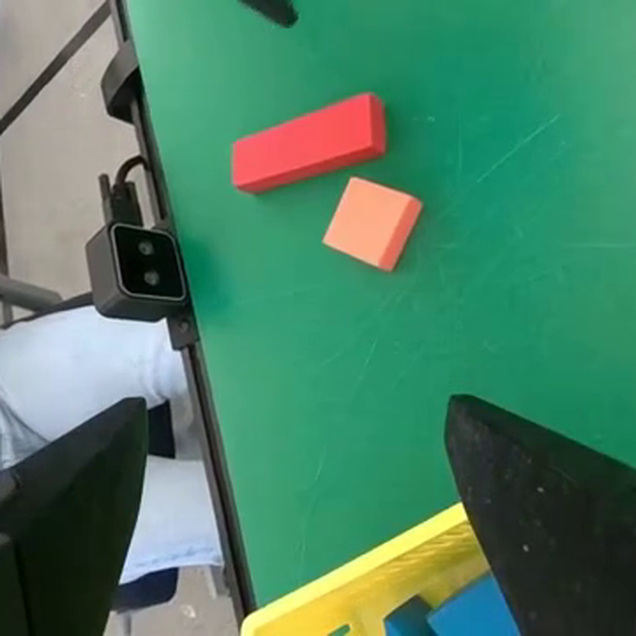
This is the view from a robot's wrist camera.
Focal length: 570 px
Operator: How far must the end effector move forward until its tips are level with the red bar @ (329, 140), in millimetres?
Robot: Around 175 mm.
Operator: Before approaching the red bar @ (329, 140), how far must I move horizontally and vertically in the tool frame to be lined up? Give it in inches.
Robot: Right: 1.2 in, up: 1.6 in.
